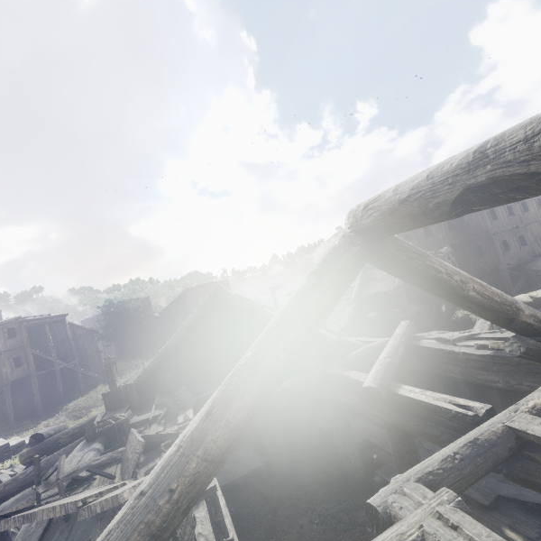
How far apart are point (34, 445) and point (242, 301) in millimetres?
7961

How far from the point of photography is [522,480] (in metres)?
3.78

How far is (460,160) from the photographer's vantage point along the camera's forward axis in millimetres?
1914

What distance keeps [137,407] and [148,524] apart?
8630 millimetres

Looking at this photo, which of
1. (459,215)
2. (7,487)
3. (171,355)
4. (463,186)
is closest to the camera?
(463,186)

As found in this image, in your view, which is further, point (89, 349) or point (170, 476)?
point (89, 349)

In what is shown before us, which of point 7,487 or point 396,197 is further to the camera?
point 7,487

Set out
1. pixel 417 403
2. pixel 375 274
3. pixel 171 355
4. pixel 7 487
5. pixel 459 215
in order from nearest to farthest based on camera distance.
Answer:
1. pixel 459 215
2. pixel 417 403
3. pixel 7 487
4. pixel 171 355
5. pixel 375 274

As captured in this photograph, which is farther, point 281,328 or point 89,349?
point 89,349

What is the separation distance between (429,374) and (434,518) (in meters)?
5.99

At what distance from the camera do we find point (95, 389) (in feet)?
105

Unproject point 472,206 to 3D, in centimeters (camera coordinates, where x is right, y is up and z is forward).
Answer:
(145, 45, 208)

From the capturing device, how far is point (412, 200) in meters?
2.30

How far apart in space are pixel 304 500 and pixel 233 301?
6508mm

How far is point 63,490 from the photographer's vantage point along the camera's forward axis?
4.55 meters

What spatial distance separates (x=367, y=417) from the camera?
1105cm

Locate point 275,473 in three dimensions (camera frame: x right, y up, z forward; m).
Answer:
(0.15, -6.58, 9.36)

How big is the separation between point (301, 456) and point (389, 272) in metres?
9.45

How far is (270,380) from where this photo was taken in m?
2.53

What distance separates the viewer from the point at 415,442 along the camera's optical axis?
605 centimetres

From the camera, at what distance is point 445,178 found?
2.00 meters

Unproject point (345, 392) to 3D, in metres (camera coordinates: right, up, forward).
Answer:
(1.91, -3.11, 7.35)

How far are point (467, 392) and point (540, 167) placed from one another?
7435mm
